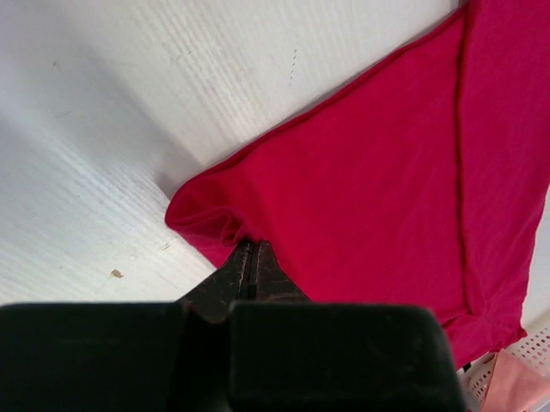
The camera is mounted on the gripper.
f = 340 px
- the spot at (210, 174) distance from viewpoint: 16.8 cm
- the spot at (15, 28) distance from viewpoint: 11.0 cm
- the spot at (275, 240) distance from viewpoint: 21.6 cm
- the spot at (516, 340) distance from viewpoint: 54.5 cm
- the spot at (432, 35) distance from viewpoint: 17.4 cm
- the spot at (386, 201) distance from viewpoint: 24.1 cm
